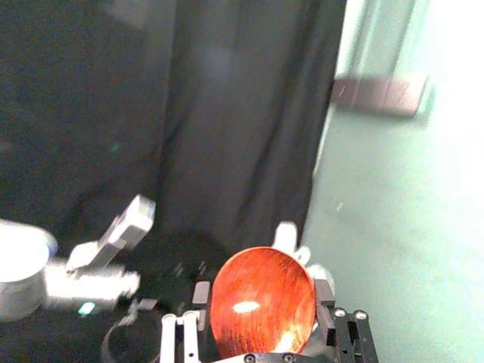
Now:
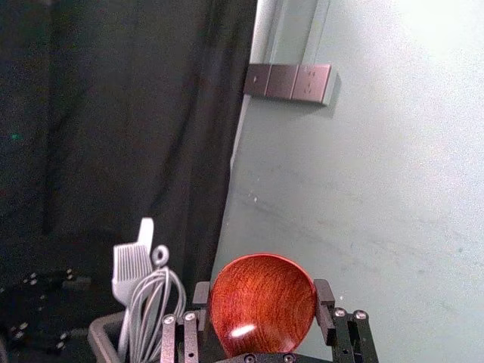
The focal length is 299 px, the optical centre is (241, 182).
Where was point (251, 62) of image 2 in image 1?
[337, 76]
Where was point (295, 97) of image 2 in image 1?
[385, 108]
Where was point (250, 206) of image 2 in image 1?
[333, 215]
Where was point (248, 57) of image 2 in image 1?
[334, 71]
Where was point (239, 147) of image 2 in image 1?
[322, 156]
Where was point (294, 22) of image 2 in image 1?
[384, 35]
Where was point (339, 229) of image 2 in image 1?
[433, 240]
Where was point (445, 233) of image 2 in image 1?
out of view
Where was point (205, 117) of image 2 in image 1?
[291, 128]
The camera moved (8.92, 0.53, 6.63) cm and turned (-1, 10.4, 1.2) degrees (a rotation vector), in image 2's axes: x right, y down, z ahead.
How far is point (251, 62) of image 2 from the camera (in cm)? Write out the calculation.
Same point in image 1: (337, 76)
Lens distortion: small
Without the rotation = (337, 76) rotated by (1, -10.4, -1.2) degrees = (278, 73)
Shift in x = 278 - 251 = 27 px
Pixels from centre = 278 - 241 = 37 px
Depth = (focal length * move right - pixels from centre * move ahead) / shift = (299 * 8.92 - 37 * 6.63) / 27 = (2667.08 - 245.31) / 27 = 2421.77 / 27 = 89.7 cm
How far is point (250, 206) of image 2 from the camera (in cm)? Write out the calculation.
Same point in image 1: (333, 215)
Lens distortion: small
Without the rotation = (333, 215) rotated by (1, -10.4, -1.2) degrees = (277, 207)
Shift in x = 277 - 250 = 27 px
Pixels from centre = 277 - 241 = 36 px
Depth = (focal length * move right - pixels from centre * move ahead) / shift = (299 * 8.92 - 36 * 6.63) / 27 = (2667.08 - 238.68) / 27 = 2428.4 / 27 = 89.9 cm
